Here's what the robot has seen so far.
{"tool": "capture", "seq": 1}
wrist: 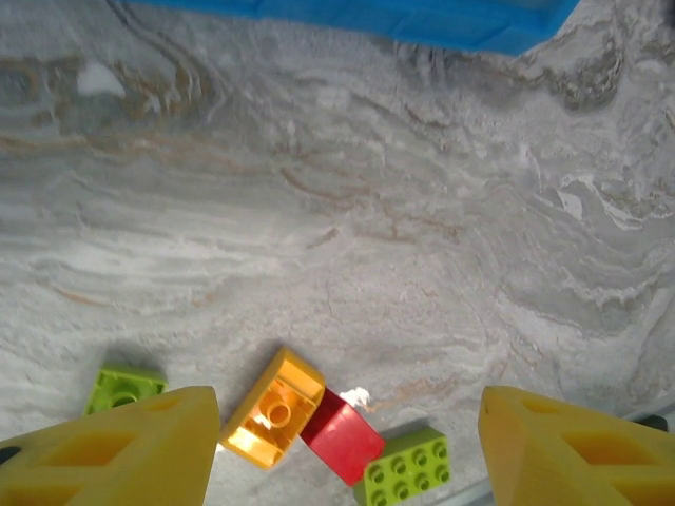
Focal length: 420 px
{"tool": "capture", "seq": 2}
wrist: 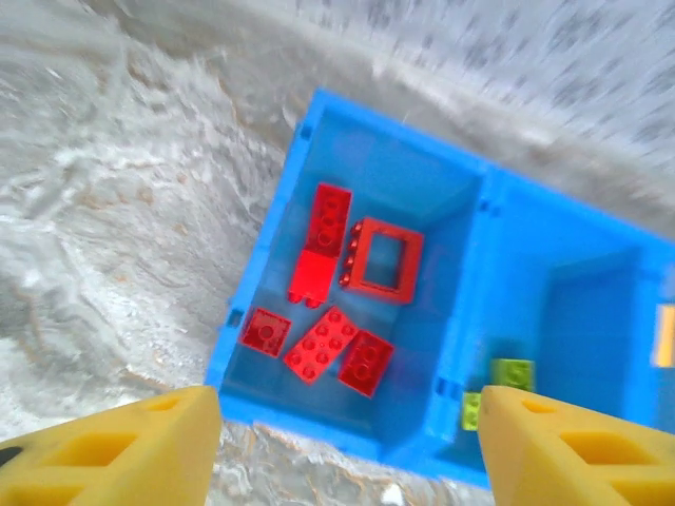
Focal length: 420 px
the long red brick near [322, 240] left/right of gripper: left
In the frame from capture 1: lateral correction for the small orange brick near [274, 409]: left
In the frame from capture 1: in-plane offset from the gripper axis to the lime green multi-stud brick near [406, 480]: right: 3.8 centimeters, then down: 17.1 centimeters
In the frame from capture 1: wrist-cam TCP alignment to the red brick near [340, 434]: left: 0.4 centimeters, then down: 11.9 centimeters
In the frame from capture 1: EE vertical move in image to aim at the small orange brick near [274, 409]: down
